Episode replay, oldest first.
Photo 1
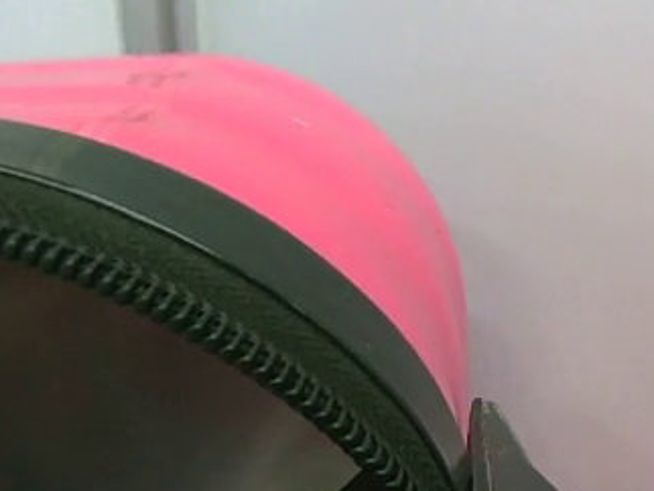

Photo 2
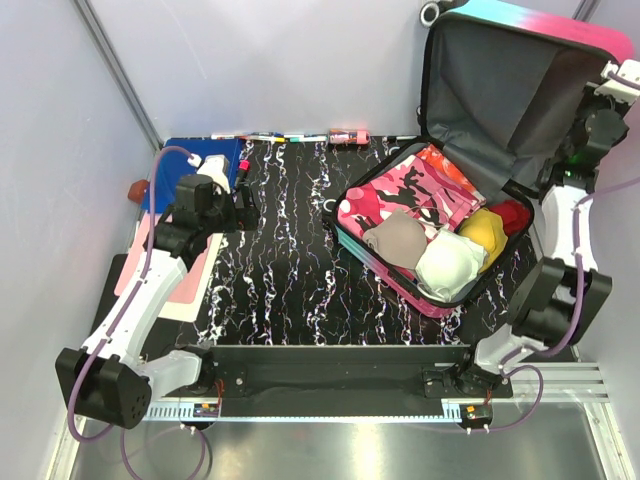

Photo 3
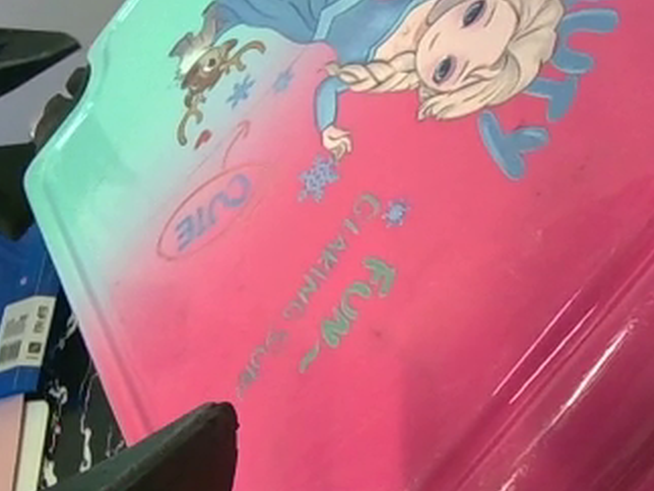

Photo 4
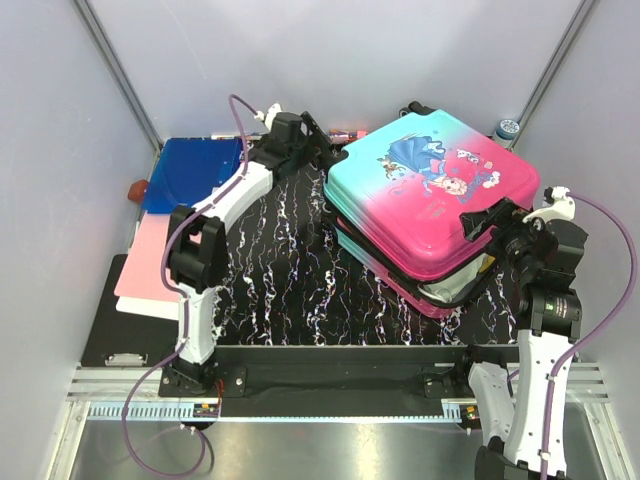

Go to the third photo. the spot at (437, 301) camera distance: 21.4 cm
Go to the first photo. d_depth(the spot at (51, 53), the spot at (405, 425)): 30.3 cm
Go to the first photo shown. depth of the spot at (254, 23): 35.5 cm
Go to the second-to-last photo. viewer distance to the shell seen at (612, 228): 18.6 cm
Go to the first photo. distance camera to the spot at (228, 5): 36.1 cm
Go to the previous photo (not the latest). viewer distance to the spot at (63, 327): 79.4 cm
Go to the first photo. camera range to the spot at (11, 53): 39.4 cm
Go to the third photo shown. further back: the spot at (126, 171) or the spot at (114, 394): the spot at (126, 171)
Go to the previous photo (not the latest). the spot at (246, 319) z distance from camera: 27.0 cm
